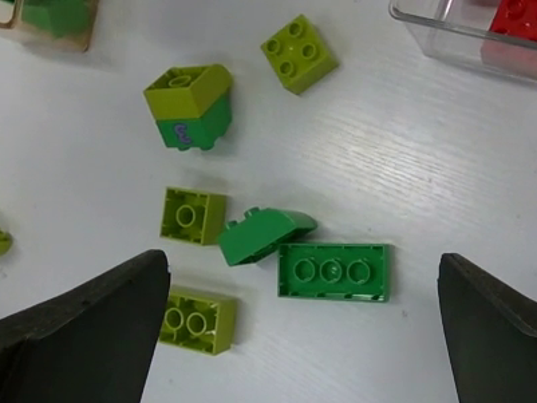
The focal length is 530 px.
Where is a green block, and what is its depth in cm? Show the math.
Position in the image: (316, 271)
Edge pixels: (278, 270), (387, 273)
Size in the image = √((387 − 278)² + (273 − 270)²) = 109 px
Real size ≈ 6.4 cm
Distance from the camera = focal length × real size ÷ size in the image = 530 × 6.4 ÷ 109 = 31.1 cm
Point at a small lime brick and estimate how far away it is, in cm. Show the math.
Position in the image: (299, 54)
Edge pixels: (279, 31), (317, 81)
Size in the image = √((317 − 279)² + (81 − 31)²) = 63 px
Real size ≈ 3.6 cm
Distance from the camera = focal length × real size ÷ size in the image = 530 × 3.6 ÷ 63 = 30.3 cm
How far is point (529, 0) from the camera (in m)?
0.252
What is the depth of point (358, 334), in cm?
29.8
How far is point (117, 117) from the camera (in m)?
0.364
